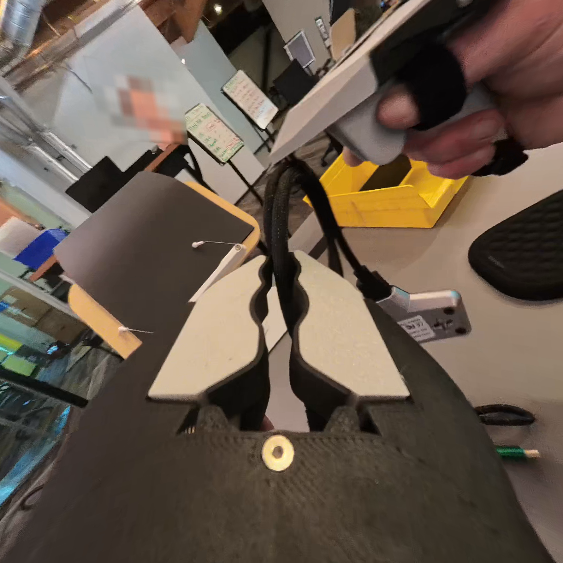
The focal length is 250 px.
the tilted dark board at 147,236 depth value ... 513 mm
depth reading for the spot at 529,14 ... 103 mm
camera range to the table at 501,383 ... 259 mm
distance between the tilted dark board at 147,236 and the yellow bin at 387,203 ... 466 mm
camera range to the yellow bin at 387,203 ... 448 mm
